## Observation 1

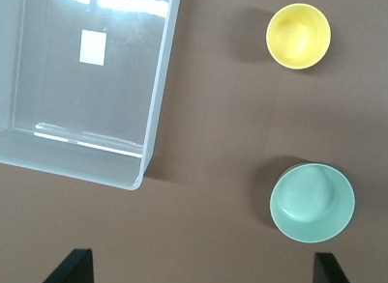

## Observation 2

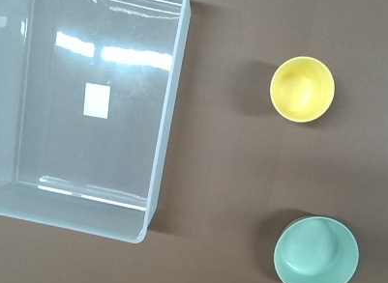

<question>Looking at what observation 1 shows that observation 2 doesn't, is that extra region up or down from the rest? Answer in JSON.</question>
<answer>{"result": "down"}</answer>
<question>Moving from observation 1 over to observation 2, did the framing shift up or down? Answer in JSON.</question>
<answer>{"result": "up"}</answer>
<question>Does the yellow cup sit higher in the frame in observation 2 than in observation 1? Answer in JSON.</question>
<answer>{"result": "no"}</answer>
